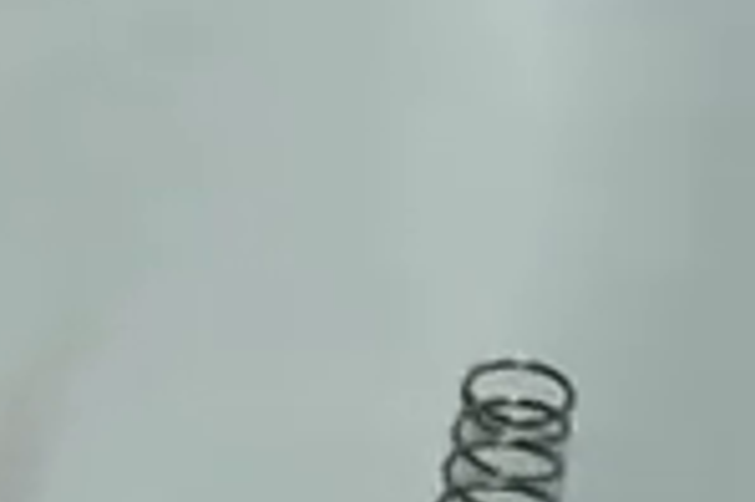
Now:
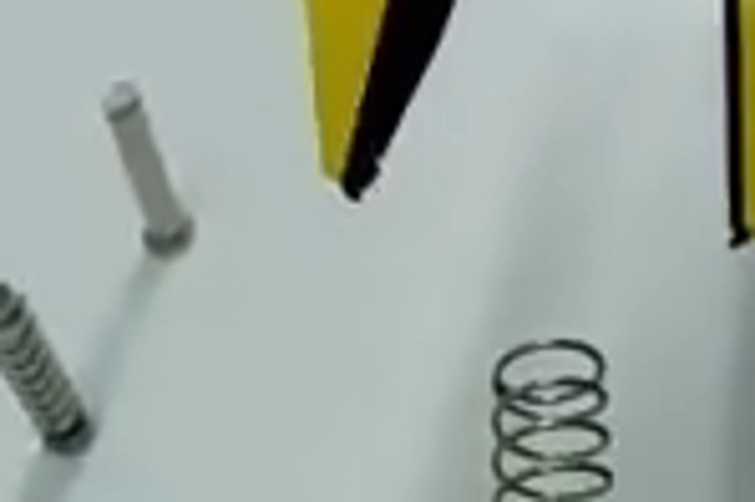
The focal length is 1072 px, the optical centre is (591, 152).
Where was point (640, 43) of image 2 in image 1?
out of view
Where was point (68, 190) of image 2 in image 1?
out of view
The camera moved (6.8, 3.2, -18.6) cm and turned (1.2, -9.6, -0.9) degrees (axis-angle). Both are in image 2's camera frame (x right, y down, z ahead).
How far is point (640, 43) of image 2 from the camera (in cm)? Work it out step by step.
Match in image 1: out of view, so can't triangulate
Depth ≈ 38.9 cm
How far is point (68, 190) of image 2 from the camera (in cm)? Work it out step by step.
Match in image 1: out of view, so can't triangulate
Depth ≈ 33.0 cm
